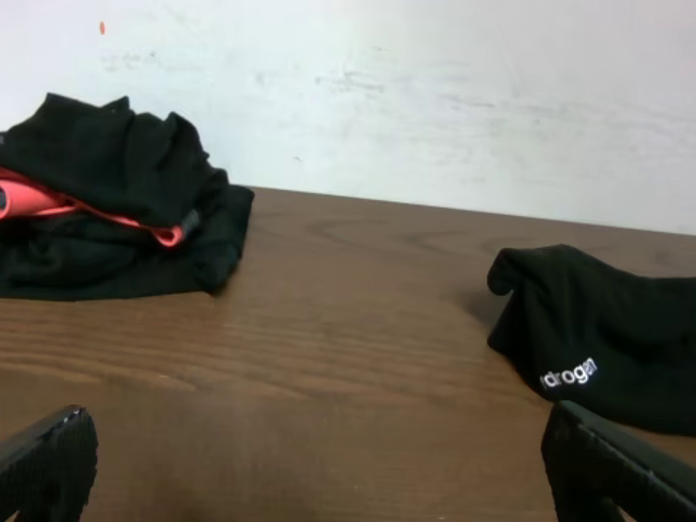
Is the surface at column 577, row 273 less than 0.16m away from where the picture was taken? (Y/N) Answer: N
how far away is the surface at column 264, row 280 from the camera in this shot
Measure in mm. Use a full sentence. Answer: The distance between the lens and the surface at column 264, row 280 is 433mm.
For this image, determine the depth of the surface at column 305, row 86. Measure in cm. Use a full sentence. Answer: The surface at column 305, row 86 lies at roughly 55.3cm from the camera.
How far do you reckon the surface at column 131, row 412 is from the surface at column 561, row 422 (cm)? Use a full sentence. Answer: A straight line from the surface at column 131, row 412 to the surface at column 561, row 422 would be 26.8cm long.
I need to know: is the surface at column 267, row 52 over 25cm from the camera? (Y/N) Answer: Y
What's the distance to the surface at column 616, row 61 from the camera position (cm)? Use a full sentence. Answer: Relative to the camera, the surface at column 616, row 61 sits at a depth of 58.1cm.
